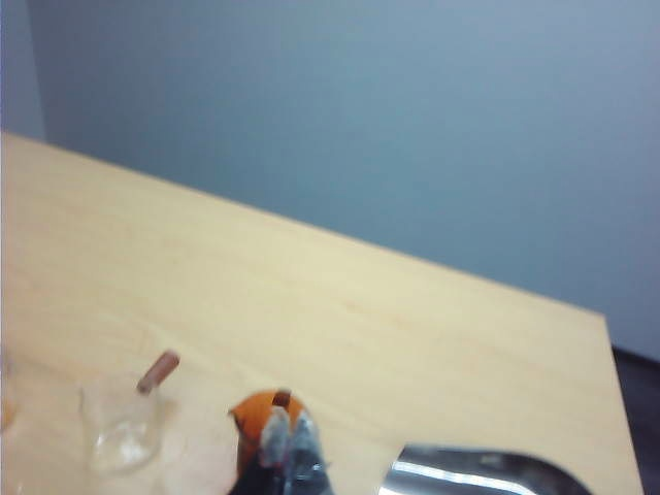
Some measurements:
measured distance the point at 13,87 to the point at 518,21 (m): 2.30
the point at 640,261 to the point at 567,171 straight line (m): 0.44
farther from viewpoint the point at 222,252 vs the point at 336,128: point at 336,128
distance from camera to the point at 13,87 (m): 2.29
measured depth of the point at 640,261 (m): 1.71
